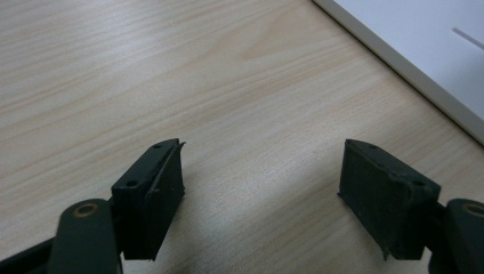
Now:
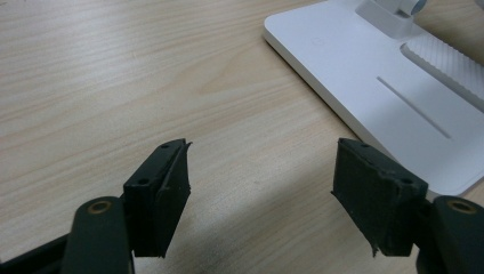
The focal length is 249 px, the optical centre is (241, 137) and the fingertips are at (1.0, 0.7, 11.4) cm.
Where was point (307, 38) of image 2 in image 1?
out of view
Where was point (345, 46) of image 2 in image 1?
out of view
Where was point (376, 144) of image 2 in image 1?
[455, 106]
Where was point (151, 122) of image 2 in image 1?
[193, 91]
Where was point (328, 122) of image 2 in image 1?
[391, 85]
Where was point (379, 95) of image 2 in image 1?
[458, 49]
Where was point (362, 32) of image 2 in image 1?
out of view
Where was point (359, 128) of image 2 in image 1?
[431, 89]
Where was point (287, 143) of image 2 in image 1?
[346, 109]
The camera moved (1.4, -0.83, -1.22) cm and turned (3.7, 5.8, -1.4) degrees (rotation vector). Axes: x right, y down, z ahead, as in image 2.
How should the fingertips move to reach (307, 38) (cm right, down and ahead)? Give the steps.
Match in image 1: out of view, so can't triangulate
Depth ≈ 18.1 cm
Right of the camera = (x − centre x) × depth ÷ focal length = (307 − 241) × 18.1 ÷ 249 = 4.8 cm
Down from the camera = (y − centre y) × depth ÷ focal length = (38 − 137) × 18.1 ÷ 249 = -7.2 cm
Offset = (right, down, depth) − fingertips = (4.8, -7.2, 18.1) − (1.0, 0.7, 11.4) = (3.8, -7.9, 6.7) cm
Would the fingertips close on that exact spot? no
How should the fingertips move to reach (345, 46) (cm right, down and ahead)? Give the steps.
Match in image 1: out of view, so can't triangulate
Depth ≈ 18.0 cm
Right of the camera = (x − centre x) × depth ÷ focal length = (345 − 241) × 18.0 ÷ 249 = 7.5 cm
Down from the camera = (y − centre y) × depth ÷ focal length = (46 − 137) × 18.0 ÷ 249 = -6.6 cm
Offset = (right, down, depth) − fingertips = (7.5, -6.6, 18.0) − (1.0, 0.7, 11.4) = (6.5, -7.3, 6.6) cm
Would the fingertips close on that exact spot? no
